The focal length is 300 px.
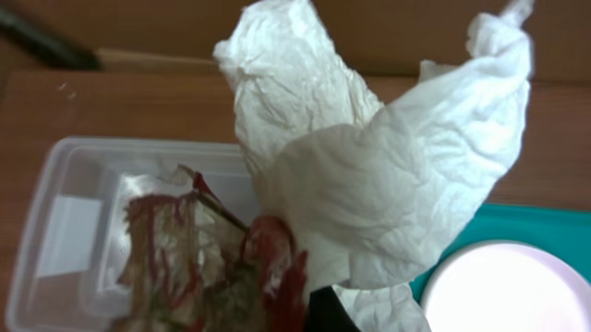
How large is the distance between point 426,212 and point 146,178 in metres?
0.360

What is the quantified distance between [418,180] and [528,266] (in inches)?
13.27

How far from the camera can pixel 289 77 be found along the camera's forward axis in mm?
127

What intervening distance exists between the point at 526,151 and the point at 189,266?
1.380 feet

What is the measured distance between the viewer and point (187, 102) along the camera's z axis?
41.9 centimetres

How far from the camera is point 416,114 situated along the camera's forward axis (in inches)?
3.51

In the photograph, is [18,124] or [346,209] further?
[18,124]

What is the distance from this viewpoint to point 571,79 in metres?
0.370

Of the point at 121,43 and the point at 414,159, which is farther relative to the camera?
the point at 121,43

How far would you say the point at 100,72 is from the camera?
44.3 centimetres

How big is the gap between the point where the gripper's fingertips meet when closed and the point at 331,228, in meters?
0.019

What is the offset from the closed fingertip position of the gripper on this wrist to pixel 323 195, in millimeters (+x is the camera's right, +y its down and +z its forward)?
(10, -24, 5)

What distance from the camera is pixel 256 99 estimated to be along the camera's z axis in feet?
0.403

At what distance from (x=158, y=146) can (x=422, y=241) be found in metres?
0.263

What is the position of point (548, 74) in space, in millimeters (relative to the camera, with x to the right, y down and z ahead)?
(307, -113, 362)

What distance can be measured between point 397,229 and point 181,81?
0.405m

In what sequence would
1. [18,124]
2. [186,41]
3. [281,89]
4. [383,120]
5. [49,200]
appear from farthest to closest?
1. [18,124]
2. [186,41]
3. [49,200]
4. [281,89]
5. [383,120]

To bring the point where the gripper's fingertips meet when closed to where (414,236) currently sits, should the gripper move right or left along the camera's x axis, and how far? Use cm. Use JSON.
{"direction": "right", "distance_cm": 4.1}

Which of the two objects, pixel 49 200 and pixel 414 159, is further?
pixel 49 200

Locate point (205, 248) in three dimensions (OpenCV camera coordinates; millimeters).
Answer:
(-31, 28, 102)

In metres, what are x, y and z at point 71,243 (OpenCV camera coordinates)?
(-0.259, 0.089, 0.341)

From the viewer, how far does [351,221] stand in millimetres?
100

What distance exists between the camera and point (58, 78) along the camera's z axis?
444mm

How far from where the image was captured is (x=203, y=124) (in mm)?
410

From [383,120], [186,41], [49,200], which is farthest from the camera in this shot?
[186,41]

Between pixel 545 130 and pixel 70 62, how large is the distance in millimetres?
661

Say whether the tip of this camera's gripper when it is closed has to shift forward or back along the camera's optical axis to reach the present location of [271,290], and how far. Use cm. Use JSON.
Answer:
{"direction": "back", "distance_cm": 2.5}
